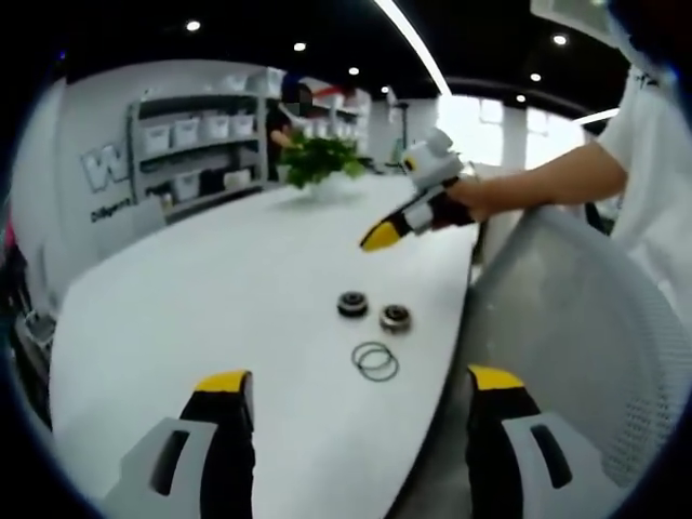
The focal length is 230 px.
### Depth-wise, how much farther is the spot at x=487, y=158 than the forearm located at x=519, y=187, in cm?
371.1 cm

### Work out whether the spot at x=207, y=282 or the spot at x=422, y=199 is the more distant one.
The spot at x=207, y=282

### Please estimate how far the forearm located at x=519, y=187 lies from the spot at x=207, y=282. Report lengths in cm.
56.7 cm

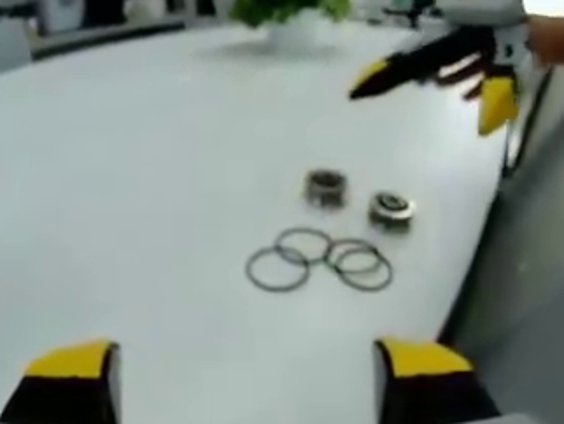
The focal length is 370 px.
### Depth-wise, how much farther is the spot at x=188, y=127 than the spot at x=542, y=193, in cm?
19.2 cm

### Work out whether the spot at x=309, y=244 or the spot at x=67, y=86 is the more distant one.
The spot at x=67, y=86

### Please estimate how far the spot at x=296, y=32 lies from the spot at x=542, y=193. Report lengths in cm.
78.1 cm

